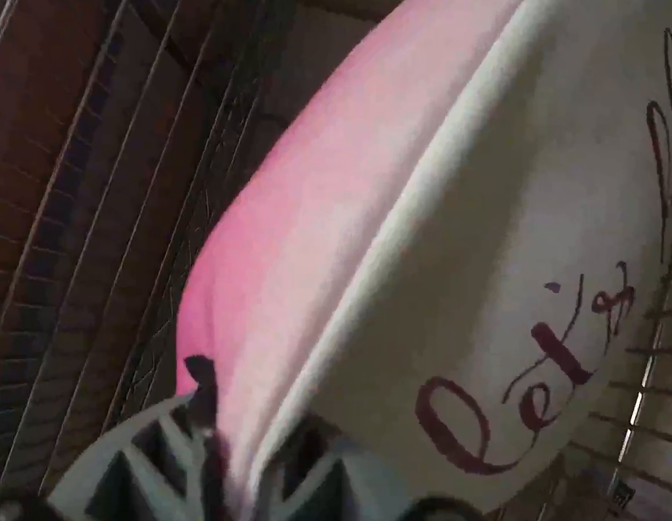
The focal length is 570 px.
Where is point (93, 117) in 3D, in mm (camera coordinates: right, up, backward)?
(-161, 98, -362)

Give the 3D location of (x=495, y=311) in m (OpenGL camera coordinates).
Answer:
(0.041, -0.013, -0.150)

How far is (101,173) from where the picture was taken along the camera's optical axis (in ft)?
1.305

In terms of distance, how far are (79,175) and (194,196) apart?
0.751 ft

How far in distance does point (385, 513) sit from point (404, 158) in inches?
2.63

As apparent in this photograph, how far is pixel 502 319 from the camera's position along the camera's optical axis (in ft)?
0.499

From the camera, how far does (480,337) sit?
0.491 feet

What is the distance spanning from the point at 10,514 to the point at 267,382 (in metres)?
0.050

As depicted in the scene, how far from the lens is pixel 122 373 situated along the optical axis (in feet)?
1.802

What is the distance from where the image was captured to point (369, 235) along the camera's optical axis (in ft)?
0.374

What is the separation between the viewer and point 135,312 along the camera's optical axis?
539mm

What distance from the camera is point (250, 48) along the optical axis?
626 mm

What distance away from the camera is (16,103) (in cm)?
28.1

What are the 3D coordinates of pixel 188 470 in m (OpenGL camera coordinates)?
(-0.024, -0.036, -0.092)

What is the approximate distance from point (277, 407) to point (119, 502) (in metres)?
0.033

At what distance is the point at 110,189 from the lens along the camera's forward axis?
417 mm

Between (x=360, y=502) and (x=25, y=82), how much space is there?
0.964 feet
